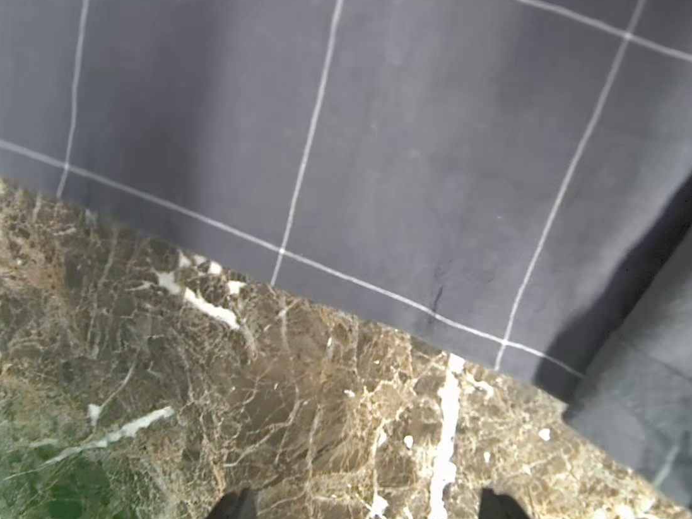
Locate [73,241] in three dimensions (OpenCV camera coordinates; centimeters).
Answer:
(-11.2, -0.7, 18.5)

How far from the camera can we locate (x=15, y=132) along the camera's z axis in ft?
0.583

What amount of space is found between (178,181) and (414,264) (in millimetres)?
93

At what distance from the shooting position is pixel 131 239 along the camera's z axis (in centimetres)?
17.8

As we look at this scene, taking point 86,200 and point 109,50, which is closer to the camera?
point 109,50

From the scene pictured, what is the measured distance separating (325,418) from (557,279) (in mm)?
106

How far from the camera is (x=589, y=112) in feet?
0.398

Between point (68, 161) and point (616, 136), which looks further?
point (68, 161)

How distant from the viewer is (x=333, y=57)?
13.7cm

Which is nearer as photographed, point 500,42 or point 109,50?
point 500,42

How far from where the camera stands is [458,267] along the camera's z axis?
0.483 ft

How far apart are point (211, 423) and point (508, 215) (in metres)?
0.150

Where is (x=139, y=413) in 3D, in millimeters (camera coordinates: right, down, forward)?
(-94, 67, 200)

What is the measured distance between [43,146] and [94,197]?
0.086ft

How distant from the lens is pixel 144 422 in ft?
0.657

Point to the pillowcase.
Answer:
(301,101)

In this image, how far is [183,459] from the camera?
200 millimetres

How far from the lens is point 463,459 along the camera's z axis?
0.550 feet
